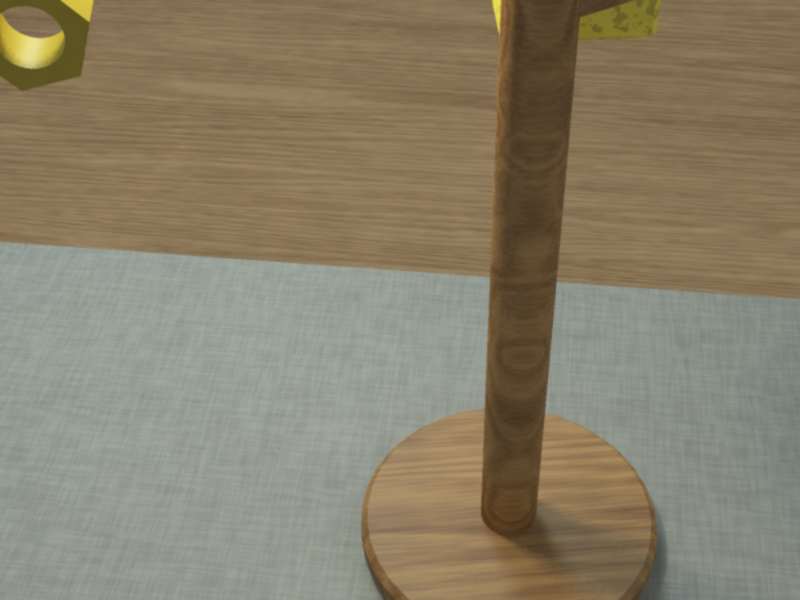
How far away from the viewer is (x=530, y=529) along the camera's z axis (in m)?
0.545

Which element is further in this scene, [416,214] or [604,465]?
[416,214]

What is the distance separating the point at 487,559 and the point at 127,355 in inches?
9.00

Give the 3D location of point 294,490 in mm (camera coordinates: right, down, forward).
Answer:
(-49, 89, 581)

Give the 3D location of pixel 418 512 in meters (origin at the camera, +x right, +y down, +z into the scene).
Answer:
(0.008, 0.094, 0.553)

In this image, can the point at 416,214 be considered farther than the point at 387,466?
Yes

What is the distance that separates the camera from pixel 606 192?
2027 millimetres

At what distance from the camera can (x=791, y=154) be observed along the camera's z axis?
2093mm

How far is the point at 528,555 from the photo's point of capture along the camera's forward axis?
53.4cm

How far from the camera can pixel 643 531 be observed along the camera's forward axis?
543mm

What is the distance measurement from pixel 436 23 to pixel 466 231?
640mm

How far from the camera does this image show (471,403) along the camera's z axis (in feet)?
2.031

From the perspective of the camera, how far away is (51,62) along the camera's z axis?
36.5 cm

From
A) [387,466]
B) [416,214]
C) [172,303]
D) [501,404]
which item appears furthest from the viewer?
[416,214]

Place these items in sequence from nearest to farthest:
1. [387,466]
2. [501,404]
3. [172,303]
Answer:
[501,404]
[387,466]
[172,303]

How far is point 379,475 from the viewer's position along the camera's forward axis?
0.568 meters

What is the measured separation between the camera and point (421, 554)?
0.536m

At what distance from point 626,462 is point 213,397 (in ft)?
0.678

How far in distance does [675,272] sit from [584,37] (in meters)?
1.475

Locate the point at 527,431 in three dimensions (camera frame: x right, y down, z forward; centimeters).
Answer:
(5.1, 5.3, 49.7)

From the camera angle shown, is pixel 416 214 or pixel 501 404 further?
pixel 416 214

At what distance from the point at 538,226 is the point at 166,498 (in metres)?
0.248

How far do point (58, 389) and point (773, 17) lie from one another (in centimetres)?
209.1
